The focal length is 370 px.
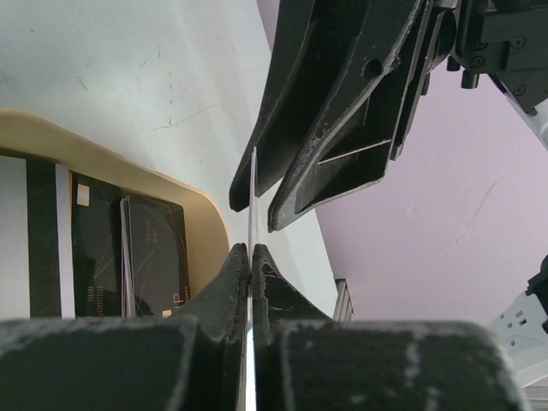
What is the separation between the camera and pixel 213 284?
0.098 meters

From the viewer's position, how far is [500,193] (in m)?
0.657

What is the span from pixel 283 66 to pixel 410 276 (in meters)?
0.679

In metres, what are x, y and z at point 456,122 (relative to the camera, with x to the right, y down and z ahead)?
(0.308, -0.141, 0.636)

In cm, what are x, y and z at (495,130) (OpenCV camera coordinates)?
(36.5, -12.4, 62.5)

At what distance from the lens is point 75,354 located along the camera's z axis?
3.1 cm

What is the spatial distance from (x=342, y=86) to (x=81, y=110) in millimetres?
156

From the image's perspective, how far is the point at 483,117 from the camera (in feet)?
2.043

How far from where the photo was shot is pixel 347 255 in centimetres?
78.3

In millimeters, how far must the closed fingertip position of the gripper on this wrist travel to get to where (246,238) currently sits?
245

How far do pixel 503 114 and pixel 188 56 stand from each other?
524mm

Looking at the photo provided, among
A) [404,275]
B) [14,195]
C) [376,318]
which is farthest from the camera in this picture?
[376,318]

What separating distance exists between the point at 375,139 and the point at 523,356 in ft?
1.025

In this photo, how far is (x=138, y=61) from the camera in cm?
27.6

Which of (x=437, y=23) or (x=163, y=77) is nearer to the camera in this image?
(x=437, y=23)

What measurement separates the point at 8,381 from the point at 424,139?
2.310ft

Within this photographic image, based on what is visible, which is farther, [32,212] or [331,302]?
[331,302]

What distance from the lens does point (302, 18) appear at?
0.560ft

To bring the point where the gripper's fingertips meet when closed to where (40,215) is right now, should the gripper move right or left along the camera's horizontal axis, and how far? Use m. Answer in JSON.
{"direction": "left", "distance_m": 0.095}

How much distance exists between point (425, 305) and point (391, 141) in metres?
0.677

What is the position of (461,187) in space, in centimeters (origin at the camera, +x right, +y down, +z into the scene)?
(33.4, -3.1, 67.2)

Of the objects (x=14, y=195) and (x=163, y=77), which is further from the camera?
(x=163, y=77)

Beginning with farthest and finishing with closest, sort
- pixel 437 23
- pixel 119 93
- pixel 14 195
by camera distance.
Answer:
1. pixel 119 93
2. pixel 437 23
3. pixel 14 195

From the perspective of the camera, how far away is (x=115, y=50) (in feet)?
0.832

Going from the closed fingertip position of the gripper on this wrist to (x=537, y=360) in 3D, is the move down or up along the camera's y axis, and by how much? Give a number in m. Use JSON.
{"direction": "down", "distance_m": 0.128}

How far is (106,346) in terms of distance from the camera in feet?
0.103

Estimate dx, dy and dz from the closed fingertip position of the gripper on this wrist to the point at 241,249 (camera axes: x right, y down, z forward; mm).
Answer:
(-2, -2, -14)
